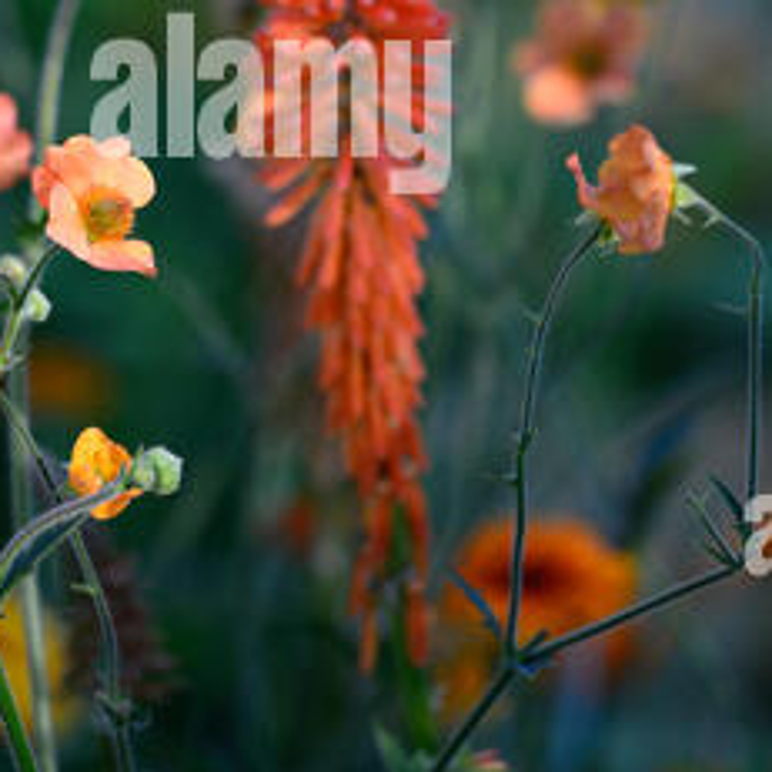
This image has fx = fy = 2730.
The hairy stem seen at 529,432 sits 78 centimetres from the camera.
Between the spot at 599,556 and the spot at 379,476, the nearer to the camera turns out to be the spot at 379,476.
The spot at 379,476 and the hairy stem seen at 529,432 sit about 12 centimetres from each other.
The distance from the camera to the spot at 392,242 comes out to 86 centimetres.
